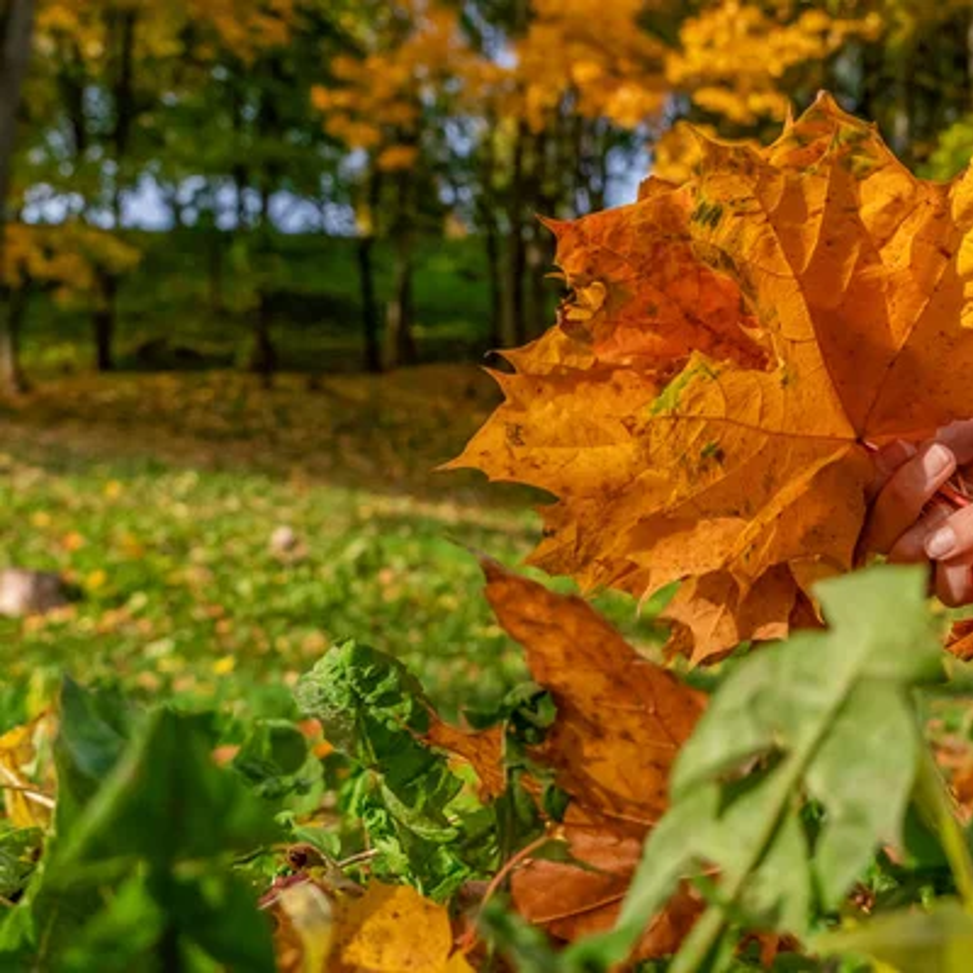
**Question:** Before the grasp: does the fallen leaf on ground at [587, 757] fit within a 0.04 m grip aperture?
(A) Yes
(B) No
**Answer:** B

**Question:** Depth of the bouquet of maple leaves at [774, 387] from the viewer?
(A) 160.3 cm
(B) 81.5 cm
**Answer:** B

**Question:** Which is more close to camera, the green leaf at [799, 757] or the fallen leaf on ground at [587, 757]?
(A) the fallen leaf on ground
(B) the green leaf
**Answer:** B

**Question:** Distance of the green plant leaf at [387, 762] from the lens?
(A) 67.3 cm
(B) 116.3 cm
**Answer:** A

